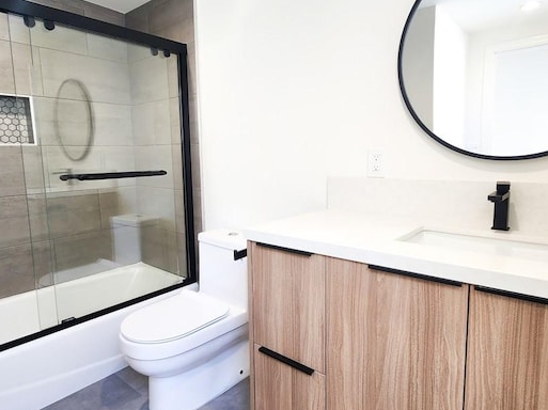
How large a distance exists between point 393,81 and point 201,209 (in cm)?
145

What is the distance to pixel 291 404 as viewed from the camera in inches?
47.3

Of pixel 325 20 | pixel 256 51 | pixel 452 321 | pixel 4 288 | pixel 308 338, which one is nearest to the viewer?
pixel 452 321

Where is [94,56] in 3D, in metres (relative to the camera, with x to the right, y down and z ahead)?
(-1.10, -0.92, 2.12)

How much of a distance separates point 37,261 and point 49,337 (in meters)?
0.68

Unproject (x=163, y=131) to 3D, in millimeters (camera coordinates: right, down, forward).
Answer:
(-743, -501, 2359)

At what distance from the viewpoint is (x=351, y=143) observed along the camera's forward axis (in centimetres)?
153

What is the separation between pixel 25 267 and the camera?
87.5 inches

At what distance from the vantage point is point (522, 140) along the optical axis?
1.12 m

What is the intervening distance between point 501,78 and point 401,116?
1.20 feet

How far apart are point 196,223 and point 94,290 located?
0.71 m

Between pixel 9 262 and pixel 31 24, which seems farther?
pixel 9 262

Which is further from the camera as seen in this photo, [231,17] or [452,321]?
[231,17]

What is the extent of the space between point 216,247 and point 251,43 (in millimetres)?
1119

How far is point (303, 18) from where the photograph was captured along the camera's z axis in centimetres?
162

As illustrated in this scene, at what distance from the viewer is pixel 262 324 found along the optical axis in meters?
1.25

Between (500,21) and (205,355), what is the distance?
1.75m

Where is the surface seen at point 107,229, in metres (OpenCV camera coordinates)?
(-1.14, 0.16, 2.45)

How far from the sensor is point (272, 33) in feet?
5.76

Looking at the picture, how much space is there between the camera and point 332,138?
1.59 meters

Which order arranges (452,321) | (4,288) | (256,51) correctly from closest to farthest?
1. (452,321)
2. (256,51)
3. (4,288)

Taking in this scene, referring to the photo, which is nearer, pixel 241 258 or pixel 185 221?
pixel 241 258

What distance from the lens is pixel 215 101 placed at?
2.12m
